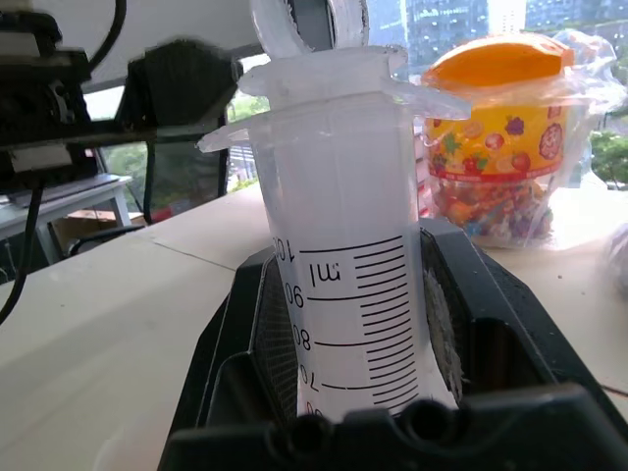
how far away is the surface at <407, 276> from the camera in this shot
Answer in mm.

84

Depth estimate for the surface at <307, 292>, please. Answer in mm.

83

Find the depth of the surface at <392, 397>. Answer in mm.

89

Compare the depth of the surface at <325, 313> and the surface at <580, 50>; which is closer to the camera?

surface at <325, 313>

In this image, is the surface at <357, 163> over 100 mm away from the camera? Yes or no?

No

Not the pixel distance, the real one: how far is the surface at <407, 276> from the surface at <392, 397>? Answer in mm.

29

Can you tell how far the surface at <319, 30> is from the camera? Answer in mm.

83

